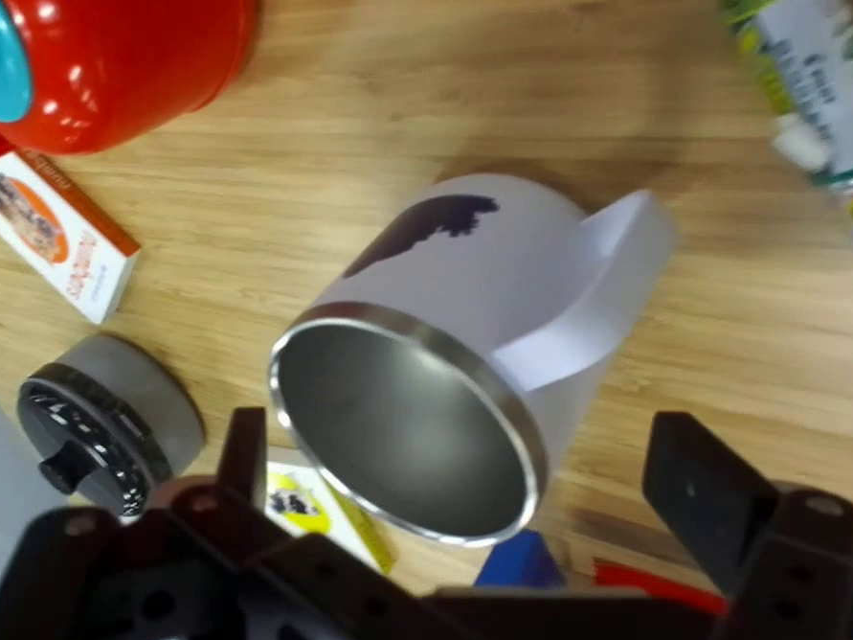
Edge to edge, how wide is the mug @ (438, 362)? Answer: 0.082m
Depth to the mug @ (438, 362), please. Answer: 0.181m
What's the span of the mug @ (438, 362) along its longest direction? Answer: 0.126m
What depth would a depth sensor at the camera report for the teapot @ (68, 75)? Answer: 0.214m
